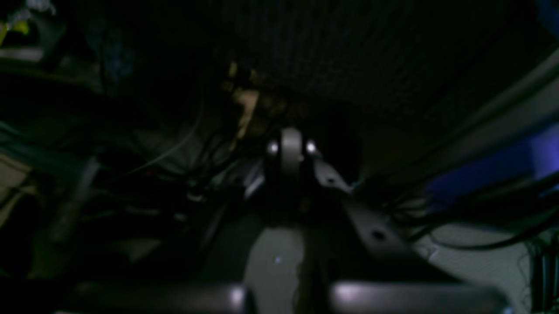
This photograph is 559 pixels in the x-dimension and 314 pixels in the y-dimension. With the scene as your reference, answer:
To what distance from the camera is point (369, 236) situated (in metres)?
0.061

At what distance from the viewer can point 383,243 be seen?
0.059 meters
